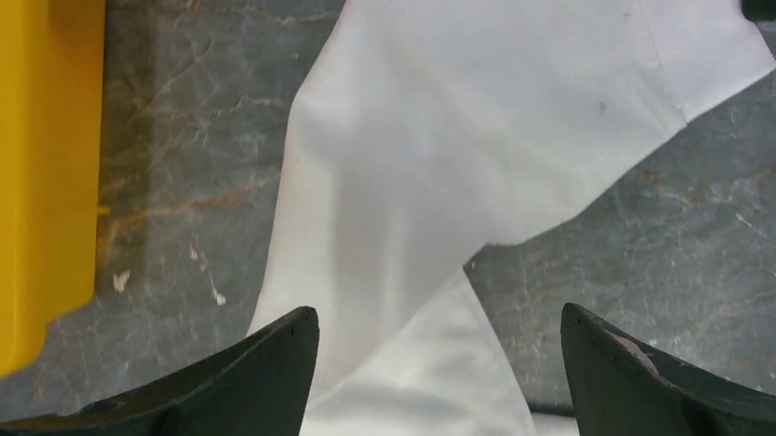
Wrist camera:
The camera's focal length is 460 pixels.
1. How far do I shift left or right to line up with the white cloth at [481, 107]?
2.1 centimetres to the right
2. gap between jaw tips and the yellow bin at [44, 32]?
16.7 centimetres
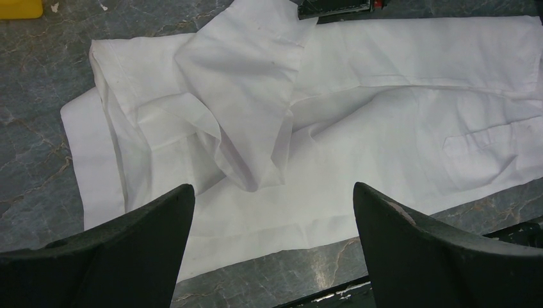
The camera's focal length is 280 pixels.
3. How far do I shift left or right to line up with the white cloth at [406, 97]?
17.3 centimetres to the right
